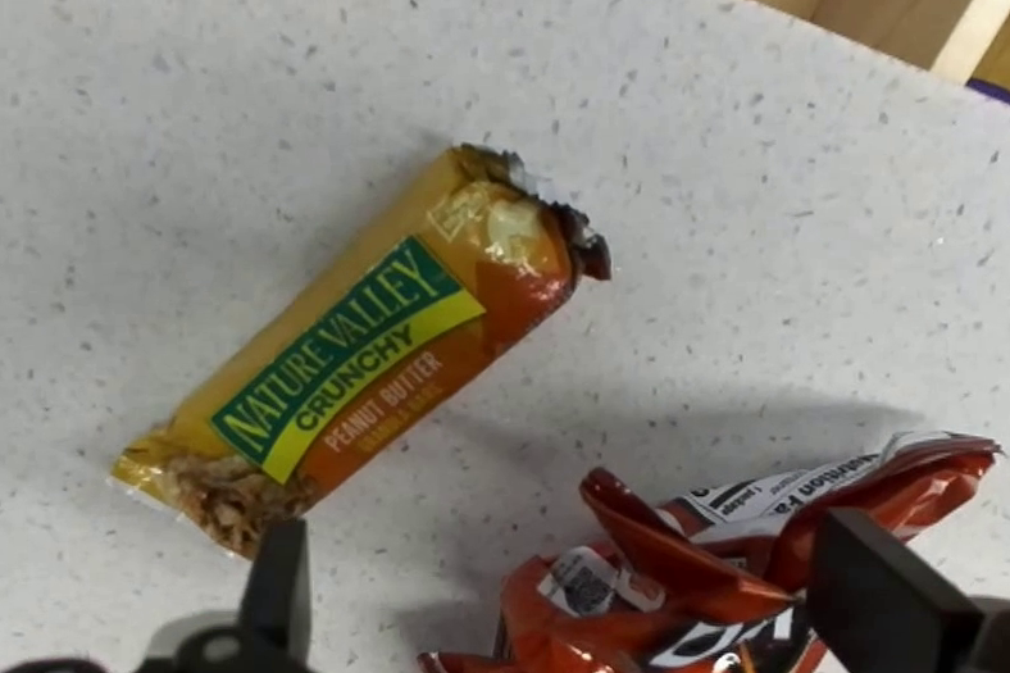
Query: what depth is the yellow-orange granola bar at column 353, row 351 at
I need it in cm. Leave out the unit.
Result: 22.0
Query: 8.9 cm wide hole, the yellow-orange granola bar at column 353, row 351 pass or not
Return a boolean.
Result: True
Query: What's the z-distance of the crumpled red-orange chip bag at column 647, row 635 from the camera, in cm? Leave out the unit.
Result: 21.8
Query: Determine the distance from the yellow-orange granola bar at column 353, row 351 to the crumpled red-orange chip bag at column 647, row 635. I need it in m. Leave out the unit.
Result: 0.095
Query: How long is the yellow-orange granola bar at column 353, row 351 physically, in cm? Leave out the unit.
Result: 11.7
